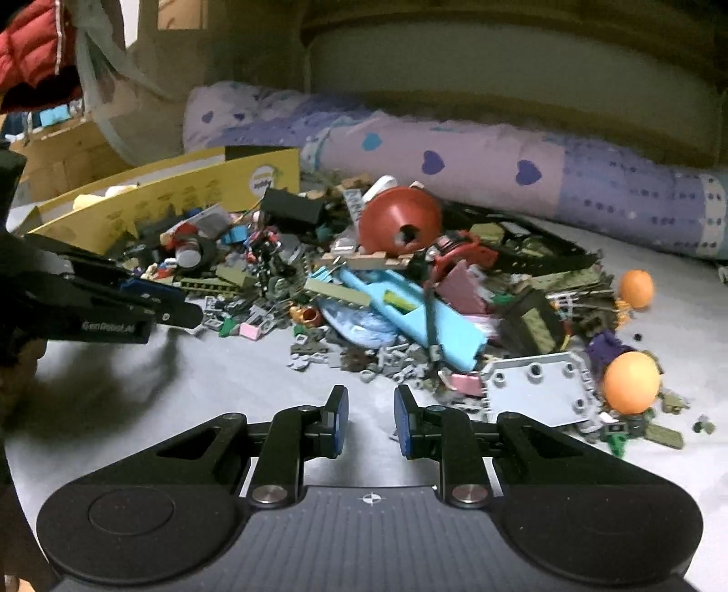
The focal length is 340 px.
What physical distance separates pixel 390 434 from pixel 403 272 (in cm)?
14.9

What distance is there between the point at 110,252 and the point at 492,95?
1424mm

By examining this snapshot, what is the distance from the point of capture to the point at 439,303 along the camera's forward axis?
0.231 metres

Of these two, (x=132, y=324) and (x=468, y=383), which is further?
(x=468, y=383)

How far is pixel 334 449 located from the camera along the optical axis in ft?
0.300

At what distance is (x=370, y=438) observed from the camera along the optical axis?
0.175 m

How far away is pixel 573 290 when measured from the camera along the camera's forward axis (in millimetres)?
251

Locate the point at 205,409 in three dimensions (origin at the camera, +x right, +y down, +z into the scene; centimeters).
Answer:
(-10.3, 5.9, 18.5)

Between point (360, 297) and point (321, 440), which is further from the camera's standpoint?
point (360, 297)

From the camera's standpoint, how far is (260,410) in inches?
7.42

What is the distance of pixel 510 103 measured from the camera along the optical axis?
1131 mm

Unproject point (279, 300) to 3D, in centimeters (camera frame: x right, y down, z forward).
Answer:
(-7.8, -1.0, 27.8)

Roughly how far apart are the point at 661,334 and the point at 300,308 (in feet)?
1.110

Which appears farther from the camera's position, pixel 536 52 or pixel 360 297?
pixel 536 52

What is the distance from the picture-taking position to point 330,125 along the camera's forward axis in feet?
2.219

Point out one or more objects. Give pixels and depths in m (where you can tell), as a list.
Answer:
- light blue flat toy [410,310]: 0.246 m
- red jacket [32,50]
- yellow cardboard box [182,196]: 0.441 m
- grey studded plate [539,390]: 0.183 m

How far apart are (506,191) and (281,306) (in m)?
0.423

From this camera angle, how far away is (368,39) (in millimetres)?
1185
